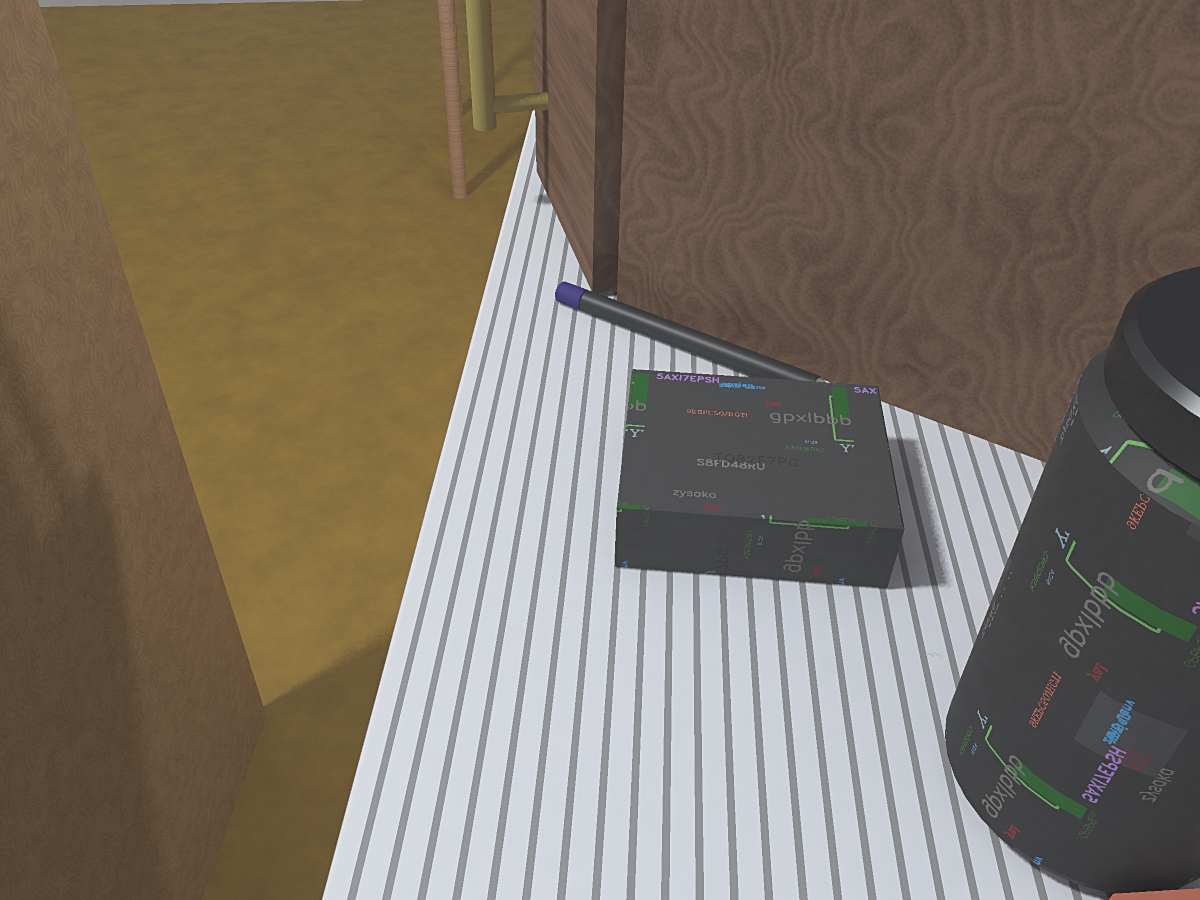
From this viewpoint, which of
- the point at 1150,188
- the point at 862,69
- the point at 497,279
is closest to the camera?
the point at 1150,188

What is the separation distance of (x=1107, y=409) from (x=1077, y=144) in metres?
0.148

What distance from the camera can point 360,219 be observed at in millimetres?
2010

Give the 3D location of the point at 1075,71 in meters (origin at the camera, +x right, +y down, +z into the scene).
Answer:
(0.140, -0.111, 0.309)

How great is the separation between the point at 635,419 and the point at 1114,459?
0.178 metres

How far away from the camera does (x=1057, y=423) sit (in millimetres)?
375

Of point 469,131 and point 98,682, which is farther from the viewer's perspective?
point 469,131

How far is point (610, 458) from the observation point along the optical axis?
384 millimetres

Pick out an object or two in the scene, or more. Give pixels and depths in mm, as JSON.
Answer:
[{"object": "box", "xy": [757, 479], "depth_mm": 335}]

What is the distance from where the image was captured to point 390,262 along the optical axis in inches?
74.55

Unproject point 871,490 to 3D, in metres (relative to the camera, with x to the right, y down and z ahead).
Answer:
(0.086, 0.013, 0.332)

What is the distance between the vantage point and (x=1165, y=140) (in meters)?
0.306

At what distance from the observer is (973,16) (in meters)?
0.316

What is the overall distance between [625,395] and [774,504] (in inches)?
4.10

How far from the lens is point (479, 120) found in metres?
0.489

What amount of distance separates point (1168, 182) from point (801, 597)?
0.166m

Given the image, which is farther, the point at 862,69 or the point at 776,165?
the point at 776,165

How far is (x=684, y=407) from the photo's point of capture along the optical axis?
1.187ft
